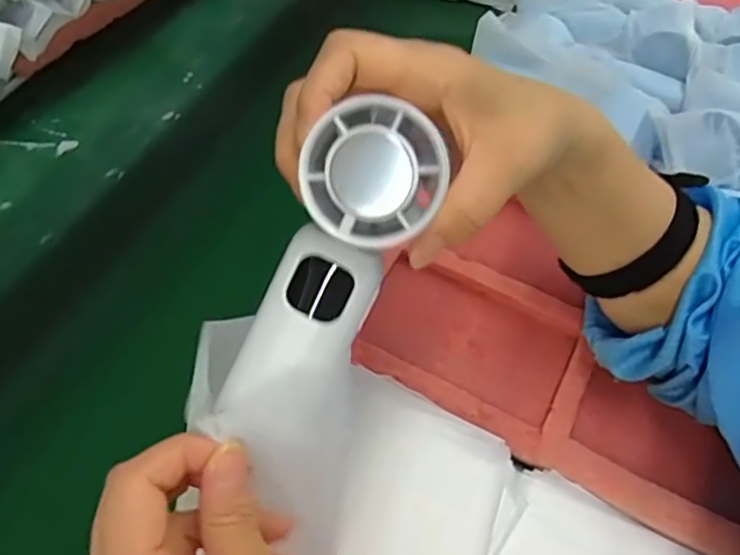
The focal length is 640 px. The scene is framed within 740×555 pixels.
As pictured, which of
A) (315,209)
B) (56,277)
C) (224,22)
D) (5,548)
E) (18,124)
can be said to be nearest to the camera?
(315,209)

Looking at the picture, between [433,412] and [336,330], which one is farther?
[433,412]

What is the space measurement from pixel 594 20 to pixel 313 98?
42.4 cm

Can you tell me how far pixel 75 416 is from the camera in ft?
1.748

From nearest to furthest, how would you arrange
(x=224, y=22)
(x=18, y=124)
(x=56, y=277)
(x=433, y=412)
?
(x=433, y=412), (x=56, y=277), (x=18, y=124), (x=224, y=22)

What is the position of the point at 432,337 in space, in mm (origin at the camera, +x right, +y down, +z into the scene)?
(43, 41, 453)

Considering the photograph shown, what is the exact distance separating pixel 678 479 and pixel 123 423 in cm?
42.2

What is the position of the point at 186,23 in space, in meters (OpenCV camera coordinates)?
(-0.208, -0.289, 0.704)

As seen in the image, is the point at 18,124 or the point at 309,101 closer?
the point at 309,101

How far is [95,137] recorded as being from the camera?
60.9 cm

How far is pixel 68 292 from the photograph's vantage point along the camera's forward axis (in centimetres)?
53.7

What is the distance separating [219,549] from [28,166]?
470 millimetres

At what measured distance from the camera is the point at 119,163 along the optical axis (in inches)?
22.43

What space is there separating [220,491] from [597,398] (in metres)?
0.282

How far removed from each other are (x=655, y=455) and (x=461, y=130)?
0.271 m

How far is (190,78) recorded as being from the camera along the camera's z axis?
2.055 feet

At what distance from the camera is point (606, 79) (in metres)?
0.519

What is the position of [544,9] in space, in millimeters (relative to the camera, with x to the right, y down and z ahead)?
(154, -239, 559)

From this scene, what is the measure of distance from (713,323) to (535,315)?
13.1 centimetres

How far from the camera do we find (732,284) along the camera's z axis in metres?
0.345

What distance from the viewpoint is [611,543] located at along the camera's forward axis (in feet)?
1.291

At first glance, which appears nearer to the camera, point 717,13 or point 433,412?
point 433,412

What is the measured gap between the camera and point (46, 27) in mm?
588
